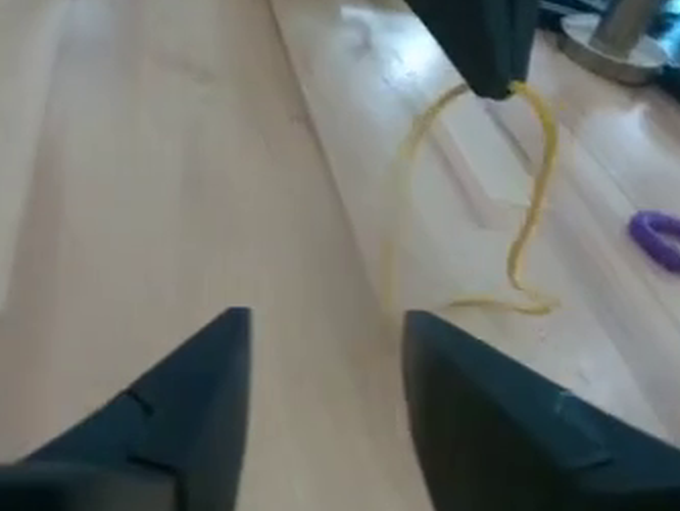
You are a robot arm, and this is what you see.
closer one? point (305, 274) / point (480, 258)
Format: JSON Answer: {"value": "point (305, 274)"}
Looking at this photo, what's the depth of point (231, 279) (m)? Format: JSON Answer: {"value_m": 0.251}
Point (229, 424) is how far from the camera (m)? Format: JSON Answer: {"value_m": 0.081}
